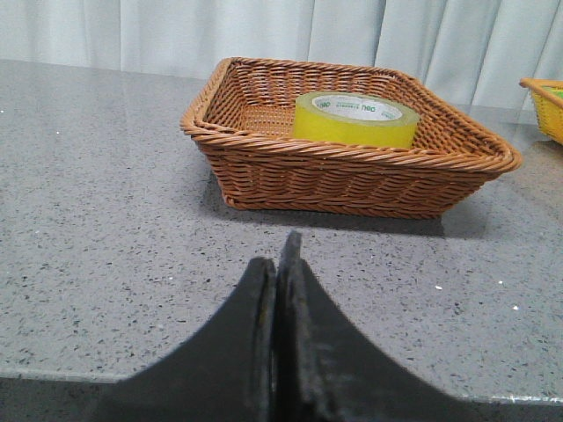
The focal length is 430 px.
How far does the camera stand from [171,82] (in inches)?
28.10

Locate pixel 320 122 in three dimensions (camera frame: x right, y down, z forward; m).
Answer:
(0.032, -0.057, 0.354)

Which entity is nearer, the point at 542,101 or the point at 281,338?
the point at 281,338

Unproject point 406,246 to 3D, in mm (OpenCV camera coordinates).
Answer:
(88, 39, 304)

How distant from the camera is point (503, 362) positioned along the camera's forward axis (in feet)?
0.698

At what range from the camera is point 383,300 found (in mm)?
248

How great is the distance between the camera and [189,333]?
21.0cm

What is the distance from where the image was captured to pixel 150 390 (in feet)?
0.191

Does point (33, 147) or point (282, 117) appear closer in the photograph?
point (33, 147)

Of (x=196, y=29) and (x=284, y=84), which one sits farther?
(x=196, y=29)

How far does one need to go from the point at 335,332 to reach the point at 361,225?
9.87 inches

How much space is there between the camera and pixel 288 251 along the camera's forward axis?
0.390ft

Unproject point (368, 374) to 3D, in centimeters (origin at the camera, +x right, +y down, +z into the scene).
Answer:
(1.3, 2.8, 6.6)

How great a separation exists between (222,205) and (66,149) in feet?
0.589

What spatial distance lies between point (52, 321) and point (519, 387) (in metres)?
0.221

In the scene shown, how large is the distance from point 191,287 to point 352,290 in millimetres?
92

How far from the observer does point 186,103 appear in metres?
0.602

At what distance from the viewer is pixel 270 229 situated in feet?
1.010

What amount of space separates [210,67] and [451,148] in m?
0.493

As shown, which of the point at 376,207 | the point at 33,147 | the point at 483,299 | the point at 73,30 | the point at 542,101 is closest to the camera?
the point at 483,299

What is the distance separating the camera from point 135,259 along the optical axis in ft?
0.850

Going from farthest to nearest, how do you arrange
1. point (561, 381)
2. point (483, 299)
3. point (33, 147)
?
point (33, 147)
point (483, 299)
point (561, 381)

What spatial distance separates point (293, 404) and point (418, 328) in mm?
177
